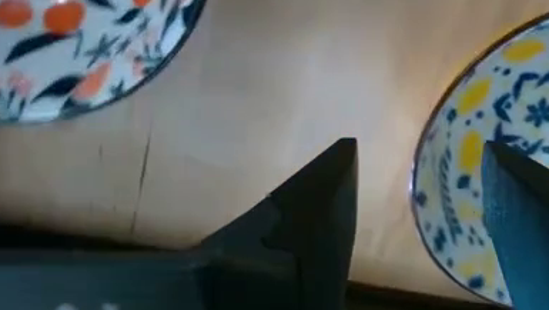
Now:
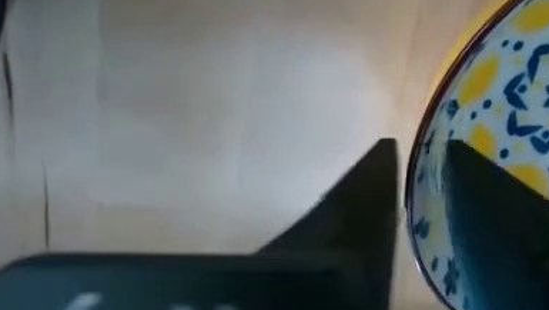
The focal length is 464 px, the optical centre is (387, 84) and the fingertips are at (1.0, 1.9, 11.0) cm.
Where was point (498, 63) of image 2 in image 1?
[489, 83]
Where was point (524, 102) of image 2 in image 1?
[509, 116]
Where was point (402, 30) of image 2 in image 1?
[436, 47]
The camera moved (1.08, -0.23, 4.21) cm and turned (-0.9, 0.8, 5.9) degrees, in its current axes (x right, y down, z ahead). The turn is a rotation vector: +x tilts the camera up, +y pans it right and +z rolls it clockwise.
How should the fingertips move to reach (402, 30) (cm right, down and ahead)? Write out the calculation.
Same point in image 1: (436, 47)
Lens distortion: small
Corrected for the turn = (436, 47) rotated by (0.9, -0.8, -5.9) degrees = (425, 35)
Disparity in x = 425 - 402 = 23 px
Pixels from centre = 425 - 387 = 38 px
Depth = (focal length × move right - pixels from centre × move ahead) / disparity = (464 × 1.08 - 38 × 4.21) / 23 = (501.12 - 159.98) / 23 = 341.14 / 23 = 14.8 cm
Right of the camera = (x - centre x) × depth / focal length = (402 - 387) × 14.8 / 464 = 0.5 cm
Down from the camera = (y - centre y) × depth / focal length = (30 - 84) × 14.8 / 464 = -1.7 cm
Offset = (right, down, depth) - fingertips = (0.5, -1.7, 14.8) - (1.0, 1.9, 11.0) = (-0.5, -3.6, 3.8) cm
Would closing now pinch that exact spot? no
